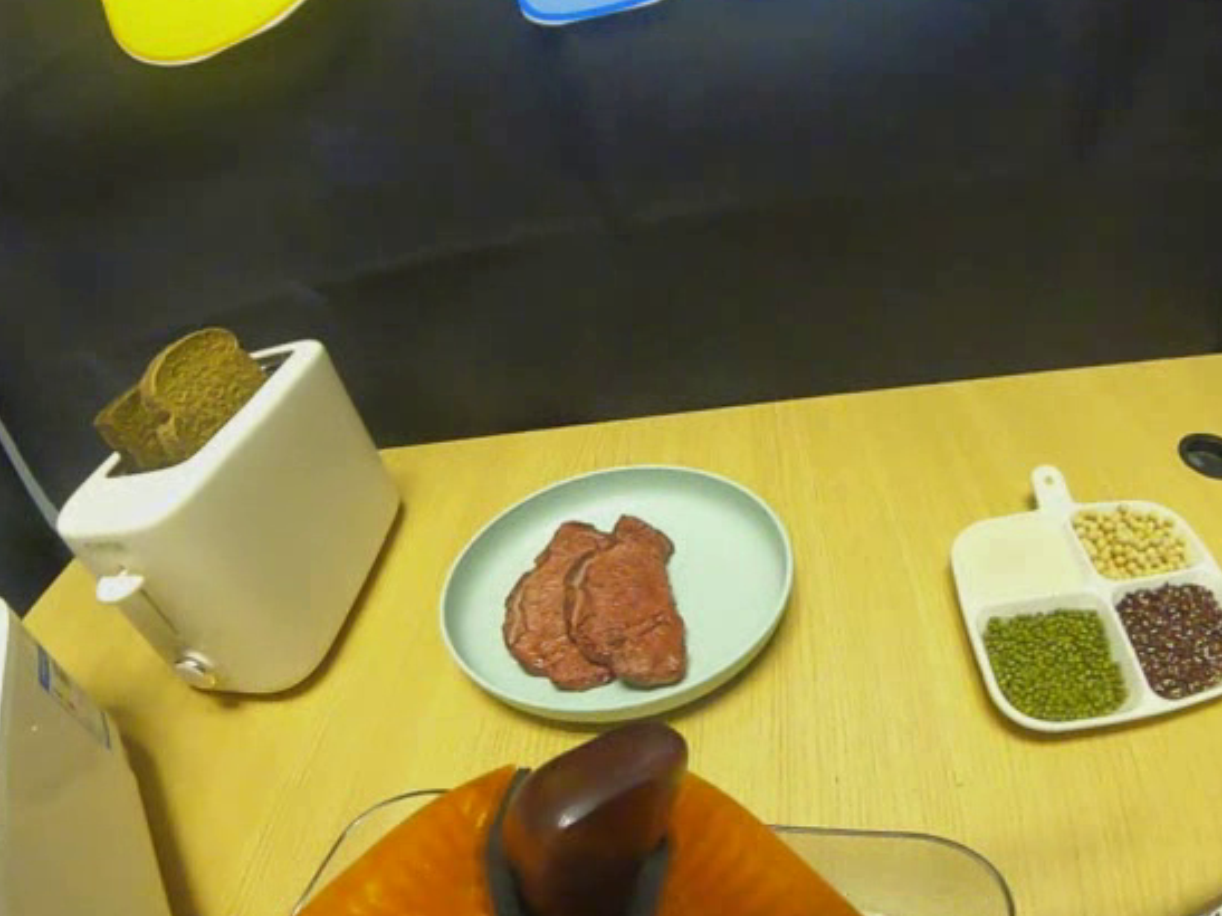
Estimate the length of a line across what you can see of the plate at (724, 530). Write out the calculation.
Physical size ≈ 21.1 cm
Opposite edges: (443, 634), (792, 556)
Size in pixels = sqrt((792 - 443)^2 + (634 - 556)^2) = 358 px
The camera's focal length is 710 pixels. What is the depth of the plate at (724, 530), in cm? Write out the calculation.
Distance = focal length * physical size / size in pixels = 710 * 21.1 / 358 = 41.8 cm
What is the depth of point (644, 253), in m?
0.475
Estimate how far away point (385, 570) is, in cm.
51.0
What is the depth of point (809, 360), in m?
0.499
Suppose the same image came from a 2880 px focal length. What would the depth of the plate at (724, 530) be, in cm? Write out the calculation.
Distance = focal length * physical size / size in pixels = 2880 * 21.1 / 358 = 169.7 cm
